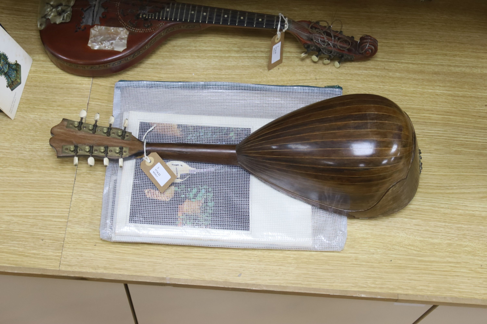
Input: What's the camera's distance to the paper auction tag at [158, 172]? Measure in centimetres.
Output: roughly 90 centimetres
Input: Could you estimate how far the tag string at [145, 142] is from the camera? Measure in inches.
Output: roughly 35 inches
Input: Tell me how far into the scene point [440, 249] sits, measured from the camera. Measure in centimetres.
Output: roughly 90 centimetres
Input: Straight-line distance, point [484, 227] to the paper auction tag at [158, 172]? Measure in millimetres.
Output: roughly 553 millimetres
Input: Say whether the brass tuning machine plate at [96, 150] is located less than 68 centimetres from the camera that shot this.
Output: no
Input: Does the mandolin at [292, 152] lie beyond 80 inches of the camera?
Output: no
